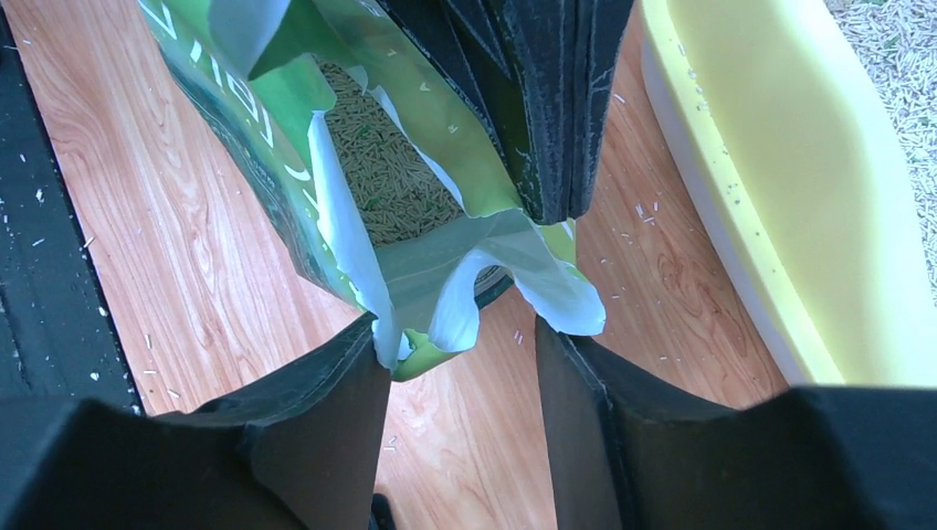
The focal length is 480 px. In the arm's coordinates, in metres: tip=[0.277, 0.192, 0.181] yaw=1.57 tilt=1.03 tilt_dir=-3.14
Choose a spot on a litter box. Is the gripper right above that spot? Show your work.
Litter box: at (769, 109)
Spot straight below the gripper: (444, 319)
Error right in the picture ≈ 0.137 m
Error up in the picture ≈ 0.090 m
Picture right, in the arm's axes = (cos(yaw), sin(yaw)) = (cos(1.57), sin(1.57)) = (0.001, 1.000)
Picture up, in the arm's axes = (-sin(yaw), cos(yaw)) = (-1.000, 0.001)
Move = error right × picture right + error up × picture up = 0.137 × (0.001, 1.000) + 0.090 × (-1.000, 0.001) = (-0.090, 0.137) m
Goal = tip + move = (0.277, 0.192) + (-0.090, 0.137) = (0.187, 0.329) m
Length of the move = √((-0.090)² + 0.137²) = 0.164 m
Lined up (within 0.02 m)? 0.164 ≥ 0.02, so no
